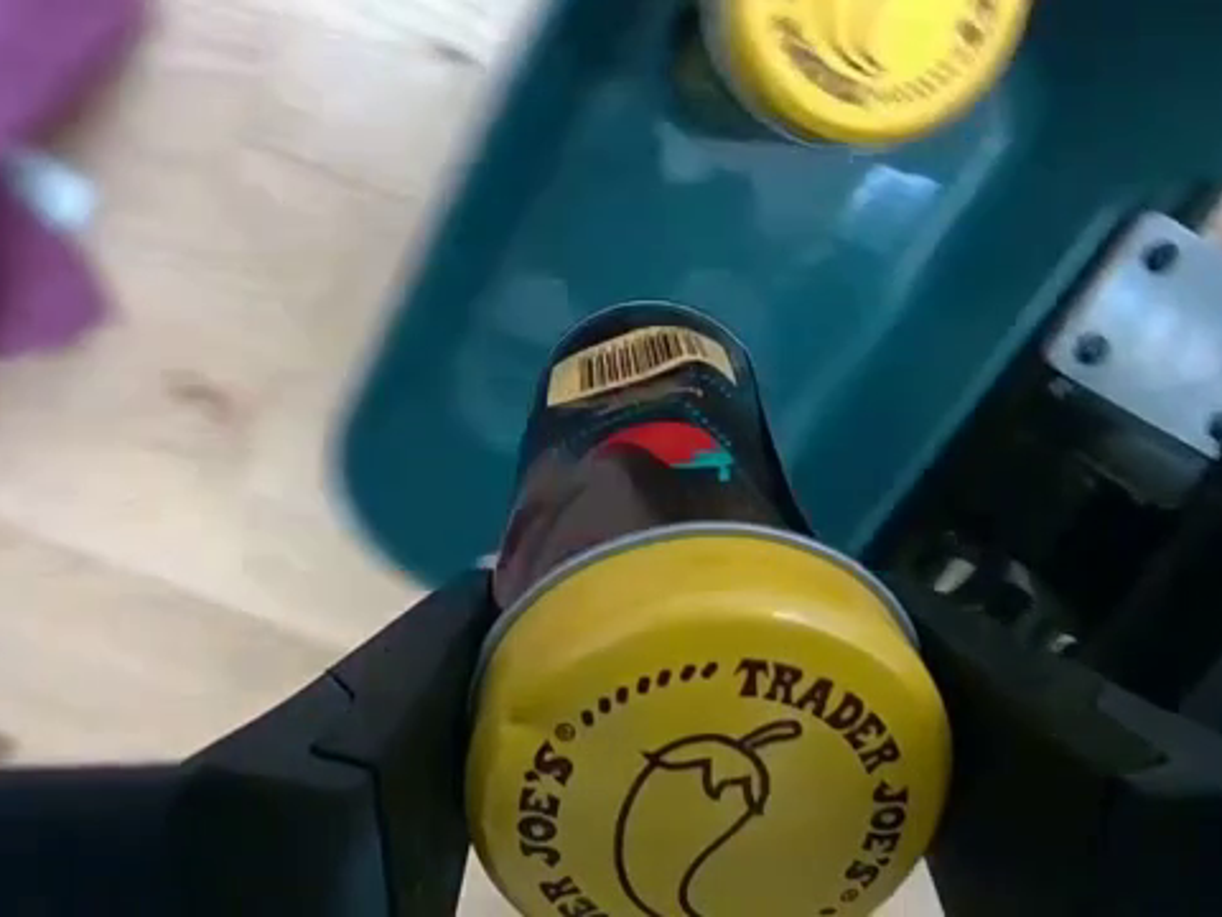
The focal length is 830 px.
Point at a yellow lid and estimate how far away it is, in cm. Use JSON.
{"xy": [706, 762], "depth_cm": 7.5}
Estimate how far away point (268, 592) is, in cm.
29.4
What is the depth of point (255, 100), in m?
0.232
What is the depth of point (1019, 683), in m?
0.073
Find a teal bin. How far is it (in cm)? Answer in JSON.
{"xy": [882, 263], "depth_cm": 25.4}
